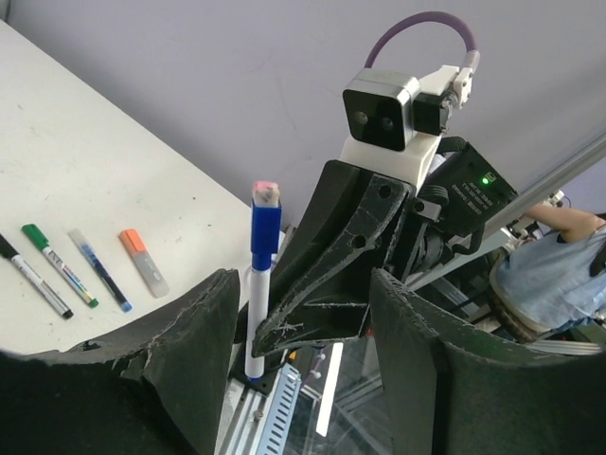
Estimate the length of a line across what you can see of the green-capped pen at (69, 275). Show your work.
Actual span ≈ 14.1 cm
Endpoints: (26, 224), (95, 306)
Apparent span = √((95 - 26)² + (306 - 224)²) = 107 px
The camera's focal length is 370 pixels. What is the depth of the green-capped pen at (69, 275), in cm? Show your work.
Distance from the camera = focal length · actual span / apparent span = 370 · 14.1 / 107 = 48.8 cm
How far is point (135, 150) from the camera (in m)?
0.700
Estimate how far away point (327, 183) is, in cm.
23.2
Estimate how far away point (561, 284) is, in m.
1.607
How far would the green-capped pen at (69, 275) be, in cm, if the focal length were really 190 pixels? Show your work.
Distance from the camera = focal length · actual span / apparent span = 190 · 14.1 / 107 = 25.0 cm
